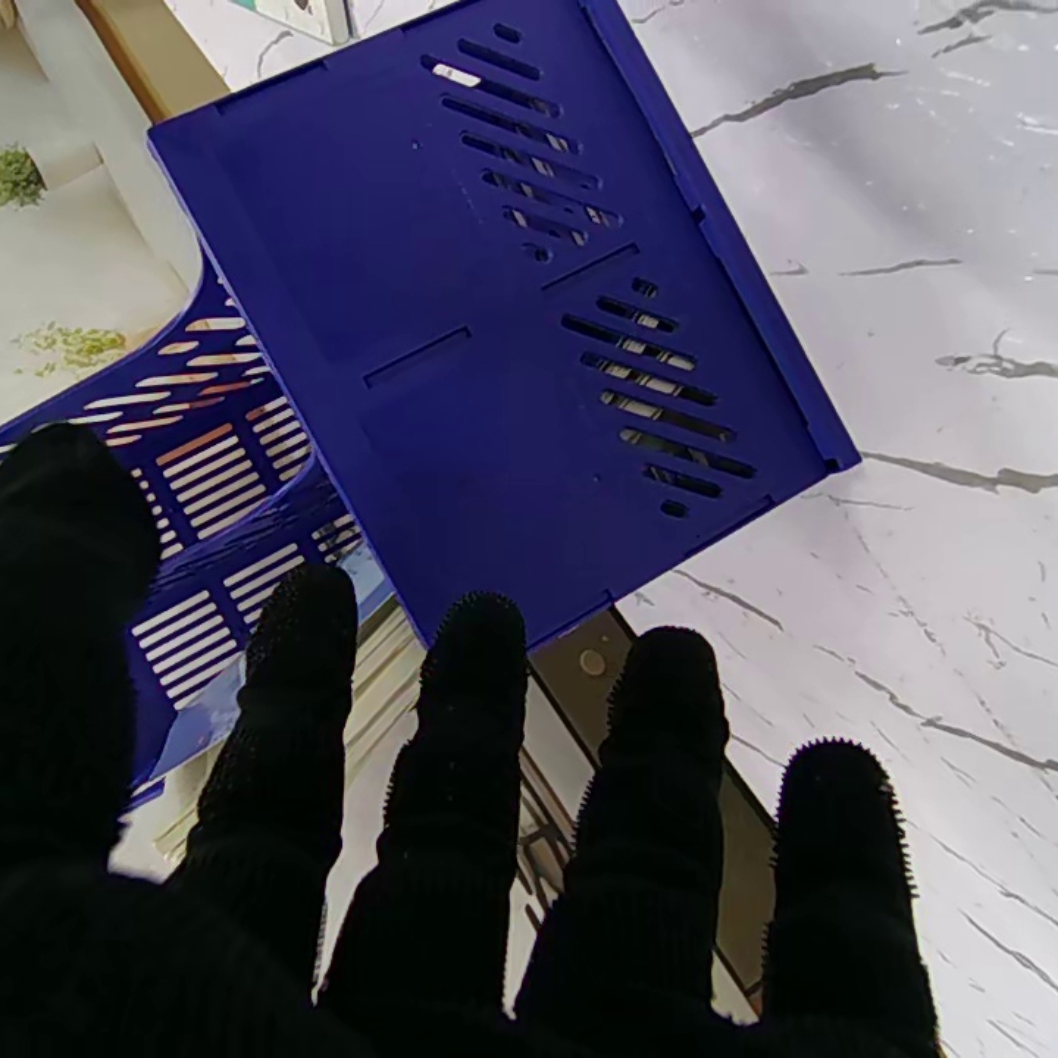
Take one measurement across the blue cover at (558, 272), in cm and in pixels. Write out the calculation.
Physical size ≈ 12.5 cm
Edge pixels: (299, 413), (715, 187)
Size in the image = sqrt((715 - 299)^2 + (413 - 187)^2) = 473 px
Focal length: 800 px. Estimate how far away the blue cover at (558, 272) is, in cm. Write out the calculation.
Distance = focal length * physical size / size in the image = 800 * 12.5 / 473 = 21.1 cm
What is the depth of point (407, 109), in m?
0.207
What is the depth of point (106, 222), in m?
0.819
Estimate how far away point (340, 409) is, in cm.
19.8
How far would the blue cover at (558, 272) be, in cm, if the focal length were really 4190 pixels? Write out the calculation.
Distance = focal length * physical size / size in the image = 4190 * 12.5 / 473 = 110.7 cm
